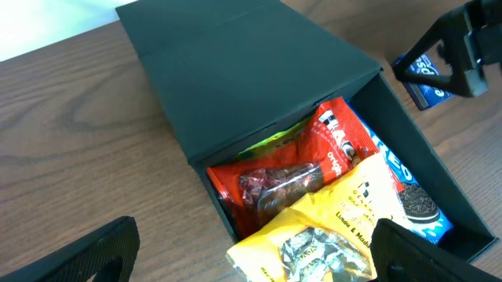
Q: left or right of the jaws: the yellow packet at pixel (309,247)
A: right
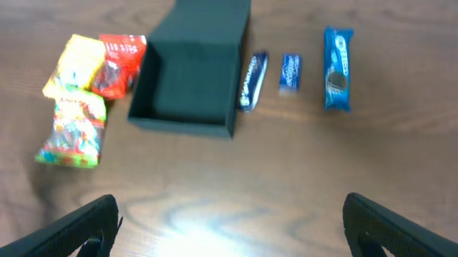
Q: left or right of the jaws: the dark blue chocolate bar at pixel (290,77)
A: right
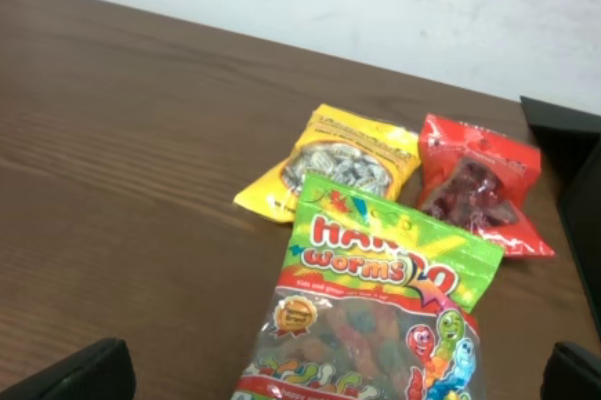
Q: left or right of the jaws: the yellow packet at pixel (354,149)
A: right
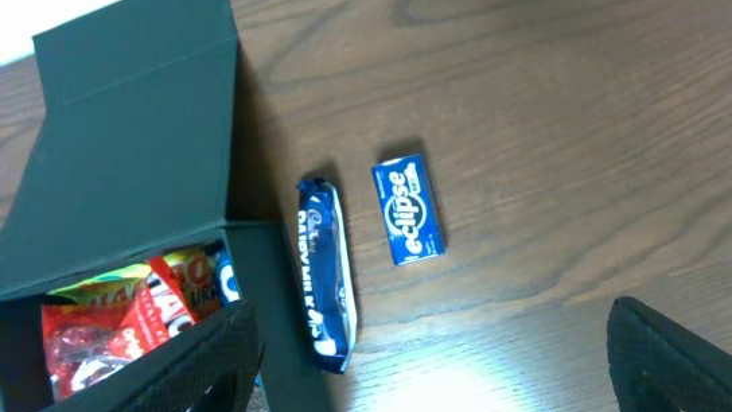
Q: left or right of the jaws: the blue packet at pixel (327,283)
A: left
